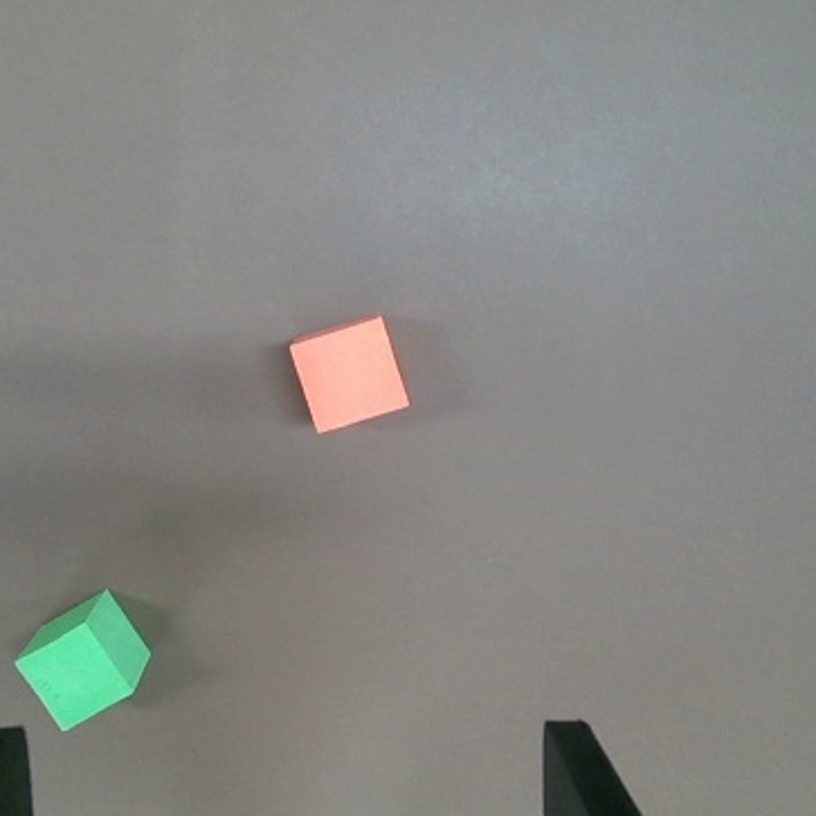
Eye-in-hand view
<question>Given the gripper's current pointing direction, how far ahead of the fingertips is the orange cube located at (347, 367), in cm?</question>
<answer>40.1</answer>
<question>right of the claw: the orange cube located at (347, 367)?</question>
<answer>yes</answer>
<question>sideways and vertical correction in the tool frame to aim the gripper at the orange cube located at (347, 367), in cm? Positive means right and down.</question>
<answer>(1.7, -4.8)</answer>
